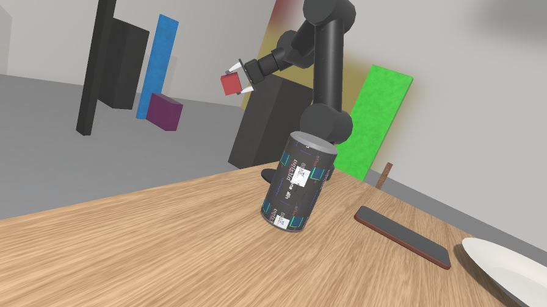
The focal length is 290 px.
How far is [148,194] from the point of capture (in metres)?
0.339

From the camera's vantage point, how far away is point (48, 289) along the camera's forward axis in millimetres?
191

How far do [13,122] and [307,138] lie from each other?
93.67 inches

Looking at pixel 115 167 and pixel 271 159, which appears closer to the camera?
pixel 115 167

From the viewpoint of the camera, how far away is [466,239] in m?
0.529

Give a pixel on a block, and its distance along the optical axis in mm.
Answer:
[231,83], 825 mm

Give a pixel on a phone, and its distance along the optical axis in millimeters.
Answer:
[404,237], 476 millimeters

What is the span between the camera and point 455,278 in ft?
1.373

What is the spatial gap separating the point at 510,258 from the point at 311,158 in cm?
49.7

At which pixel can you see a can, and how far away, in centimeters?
[298,181], 35.0 centimeters

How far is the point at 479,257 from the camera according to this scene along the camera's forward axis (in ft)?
1.645

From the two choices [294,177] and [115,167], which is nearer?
[294,177]

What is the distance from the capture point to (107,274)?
21.8 cm

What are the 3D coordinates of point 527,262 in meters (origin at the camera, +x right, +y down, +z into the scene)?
(0.487, 0.210, 0.546)

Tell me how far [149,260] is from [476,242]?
58.1cm

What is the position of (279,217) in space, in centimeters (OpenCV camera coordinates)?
(0.7, 8.3, 36.5)

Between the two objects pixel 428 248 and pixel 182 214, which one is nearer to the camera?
pixel 182 214

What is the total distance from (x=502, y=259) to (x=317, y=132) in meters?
0.423

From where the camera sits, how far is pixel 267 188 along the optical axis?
1.587 ft

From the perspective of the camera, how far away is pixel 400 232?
19.20 inches
